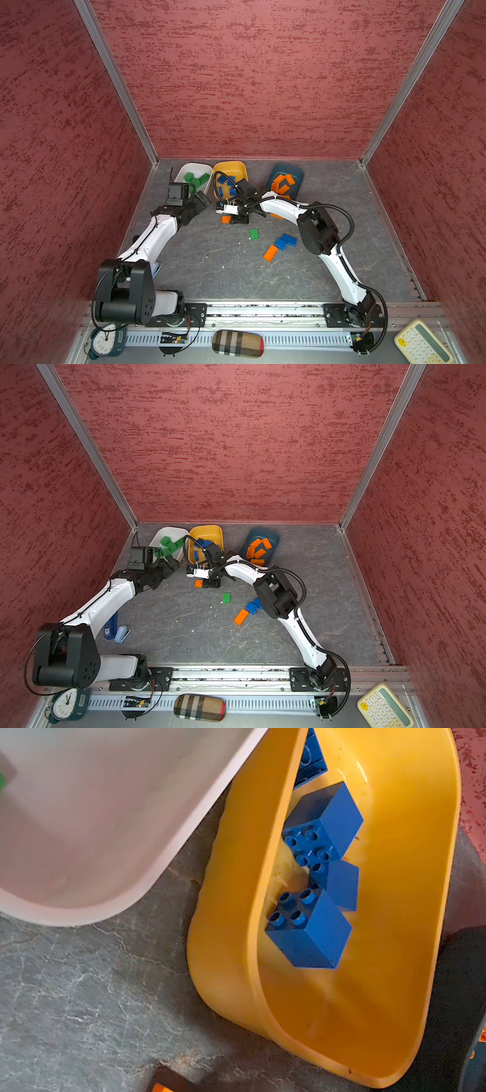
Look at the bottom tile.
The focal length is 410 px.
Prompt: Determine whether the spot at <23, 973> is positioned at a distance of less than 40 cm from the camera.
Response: yes

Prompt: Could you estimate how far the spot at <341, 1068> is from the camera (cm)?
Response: 23.0 cm

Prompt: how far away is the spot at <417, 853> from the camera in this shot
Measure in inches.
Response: 13.7 in

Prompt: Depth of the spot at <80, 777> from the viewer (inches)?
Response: 8.0 in

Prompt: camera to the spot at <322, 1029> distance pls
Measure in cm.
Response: 31.7 cm

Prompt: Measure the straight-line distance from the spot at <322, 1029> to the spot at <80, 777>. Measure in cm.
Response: 22.9 cm

